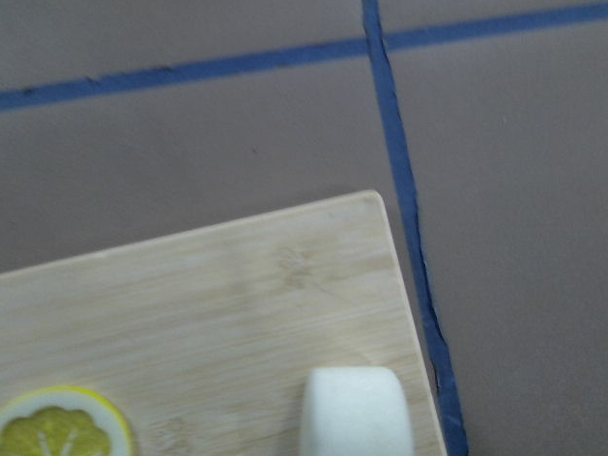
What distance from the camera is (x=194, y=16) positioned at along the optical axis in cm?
21.3

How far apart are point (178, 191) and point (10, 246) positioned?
0.076 metres

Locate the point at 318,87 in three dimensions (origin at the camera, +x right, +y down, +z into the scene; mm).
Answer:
(7, -67, 215)

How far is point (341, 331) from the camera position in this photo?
190 mm

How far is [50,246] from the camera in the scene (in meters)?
0.198

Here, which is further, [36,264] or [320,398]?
[36,264]

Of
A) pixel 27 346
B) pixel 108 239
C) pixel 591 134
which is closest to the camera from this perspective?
pixel 27 346

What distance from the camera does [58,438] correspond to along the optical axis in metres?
0.175

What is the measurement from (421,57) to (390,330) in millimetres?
132

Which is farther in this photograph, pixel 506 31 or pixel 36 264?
pixel 506 31

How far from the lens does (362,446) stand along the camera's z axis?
14.9 centimetres

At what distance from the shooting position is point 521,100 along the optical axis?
22.1 cm

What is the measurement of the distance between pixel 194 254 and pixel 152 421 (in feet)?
0.227

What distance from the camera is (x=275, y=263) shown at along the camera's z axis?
19.1 centimetres

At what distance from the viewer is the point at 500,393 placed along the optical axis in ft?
0.671

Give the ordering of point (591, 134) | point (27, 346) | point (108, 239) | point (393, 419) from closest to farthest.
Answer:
point (393, 419) → point (27, 346) → point (108, 239) → point (591, 134)

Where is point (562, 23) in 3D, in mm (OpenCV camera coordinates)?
(130, -103, 226)

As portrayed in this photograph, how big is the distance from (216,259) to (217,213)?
0.025 metres

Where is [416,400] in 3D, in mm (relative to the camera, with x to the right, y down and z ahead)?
(47, 73, 189)

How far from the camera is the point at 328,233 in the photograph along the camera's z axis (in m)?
0.194

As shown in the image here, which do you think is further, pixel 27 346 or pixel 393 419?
pixel 27 346

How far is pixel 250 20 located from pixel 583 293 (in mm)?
204
